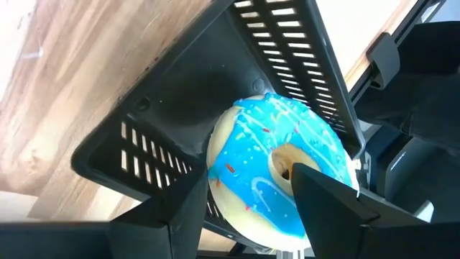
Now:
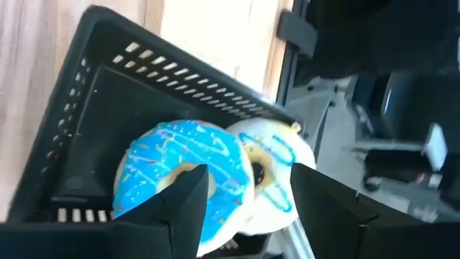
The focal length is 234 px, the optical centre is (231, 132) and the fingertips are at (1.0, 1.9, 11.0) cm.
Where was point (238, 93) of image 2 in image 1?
[334, 91]
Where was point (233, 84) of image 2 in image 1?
[338, 80]
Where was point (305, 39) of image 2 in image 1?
[388, 68]
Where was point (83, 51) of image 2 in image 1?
out of view
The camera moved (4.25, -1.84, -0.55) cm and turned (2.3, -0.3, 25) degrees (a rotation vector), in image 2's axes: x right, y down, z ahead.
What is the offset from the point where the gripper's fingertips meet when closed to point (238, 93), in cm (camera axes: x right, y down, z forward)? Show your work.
Match in image 1: (334, 91)
Lens distortion: small
With the camera's turn undone = (334, 91) rotated by (-2.3, 0.3, -25) degrees = (310, 61)
Parallax in x = 310 - 238 = 72 px
Pixels from centre = 310 - 231 = 79 px
Depth = (focal length × move right - pixels from centre × move ahead) / parallax = (234 × 4.25 - 79 × (-0.55)) / 72 = (994.5 - (-43.45)) / 72 = 1037.95 / 72 = 14.4 cm
Right of the camera = (x - centre x) × depth / focal length = (238 - 231) × 14.4 / 234 = 0.4 cm
Down from the camera = (y - centre y) × depth / focal length = (93 - 132) × 14.4 / 234 = -2.4 cm
From the fingertips = (right, down, depth) - fingertips = (0.4, -2.4, 14.4) - (1.0, 1.9, 11.0) = (-0.6, -4.3, 3.4) cm
Between the fingers? no
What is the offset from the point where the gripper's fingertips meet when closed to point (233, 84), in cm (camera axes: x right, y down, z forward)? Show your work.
Match in image 1: (338, 80)
Lens distortion: small
With the camera's turn undone = (338, 80) rotated by (-2.3, 0.3, -25) degrees = (308, 49)
Parallax in x = 308 - 233 = 75 px
Pixels from centre = 308 - 231 = 77 px
Depth = (focal length × move right - pixels from centre × move ahead) / parallax = (234 × 4.25 - 77 × (-0.55)) / 75 = (994.5 - (-42.35)) / 75 = 1036.85 / 75 = 13.8 cm
Right of the camera = (x - centre x) × depth / focal length = (233 - 231) × 13.8 / 234 = 0.1 cm
Down from the camera = (y - centre y) × depth / focal length = (84 - 132) × 13.8 / 234 = -2.8 cm
From the fingertips = (right, down, depth) - fingertips = (0.1, -2.8, 13.8) - (1.0, 1.9, 11.0) = (-0.9, -4.7, 2.8) cm
Between the fingers? no
